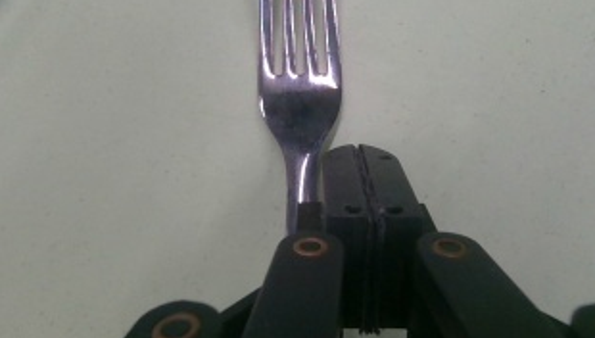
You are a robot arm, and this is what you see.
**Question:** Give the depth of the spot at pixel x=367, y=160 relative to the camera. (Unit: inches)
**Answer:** 3.6 inches.

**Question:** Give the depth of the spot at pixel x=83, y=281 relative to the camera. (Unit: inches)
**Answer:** 4.5 inches.

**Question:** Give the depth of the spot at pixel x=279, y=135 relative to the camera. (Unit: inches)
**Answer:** 4.7 inches.

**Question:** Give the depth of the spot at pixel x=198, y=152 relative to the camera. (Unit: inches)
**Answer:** 4.7 inches.

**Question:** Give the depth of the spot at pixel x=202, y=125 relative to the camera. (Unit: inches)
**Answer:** 4.8 inches.

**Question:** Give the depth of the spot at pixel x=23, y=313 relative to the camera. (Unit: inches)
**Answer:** 4.5 inches.

